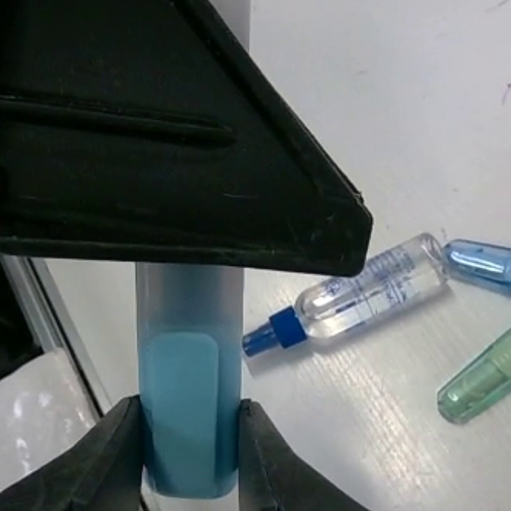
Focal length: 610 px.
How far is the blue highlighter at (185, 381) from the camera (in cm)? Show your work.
Actual size: about 2.3 cm
Opposite edges: (139, 381), (240, 381)
Apparent size = 240 - 139 = 101 px
Depth = focal length * actual size / apparent size = 610 * 2.3 / 101 = 13.9 cm
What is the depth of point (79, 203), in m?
0.110
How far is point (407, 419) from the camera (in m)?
0.342
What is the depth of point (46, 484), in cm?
9.1
